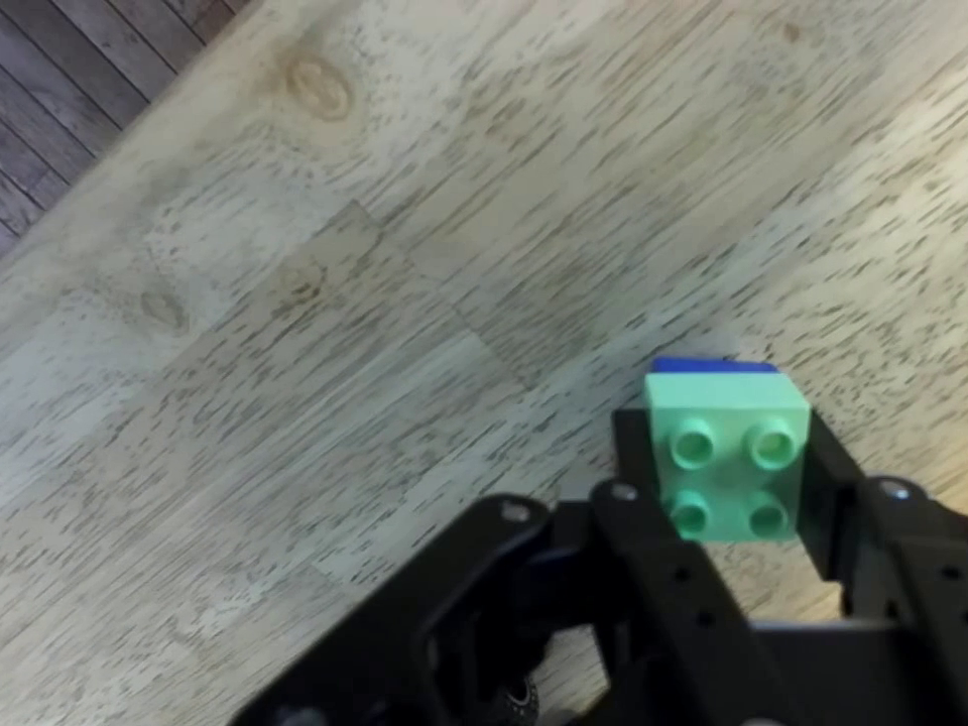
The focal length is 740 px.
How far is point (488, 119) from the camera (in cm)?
16.4
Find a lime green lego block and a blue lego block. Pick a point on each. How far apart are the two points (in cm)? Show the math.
Lime green lego block: at (731, 458), depth ~ 15.1 cm
Blue lego block: at (715, 365), depth ~ 18.0 cm
Gap in the image plane ~ 1.9 cm
Depth gap = 18.0 - 15.1 = 2.9 cm
Distance = sqrt(gap in the image plane**2 + depth gap**2) = sqrt(1.9**2 + 2.9**2) = 3.5 cm
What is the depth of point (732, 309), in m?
0.182
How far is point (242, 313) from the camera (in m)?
0.179
